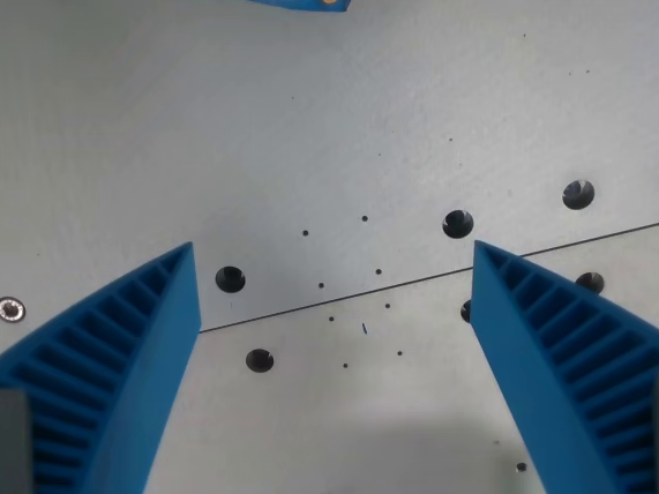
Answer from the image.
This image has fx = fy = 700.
How long would a straight line from the spot at (142,83) to the grey metal table at (346,106) be in mm? Roughly is fine. Tell me briefly. -> Around 108 millimeters, point to point.
Is the grey metal table at (346,106) at less than 900 millimeters from the camera? Reply YES or NO. -> YES
I need to know: is the spot at (496,441) nearer the camera than the spot at (142,83) is? Reply YES or NO. -> NO
Depth estimate for the spot at (182,4), please. Answer in mm. Roughly is fine. Tell me briefly. -> Roughly 355 millimeters from the viewpoint.
Report the point-to-point distance between the spot at (67,207) and the spot at (496,441). Answer in mm. Roughly is fine. Tell me briefly. -> 315 millimeters or so.
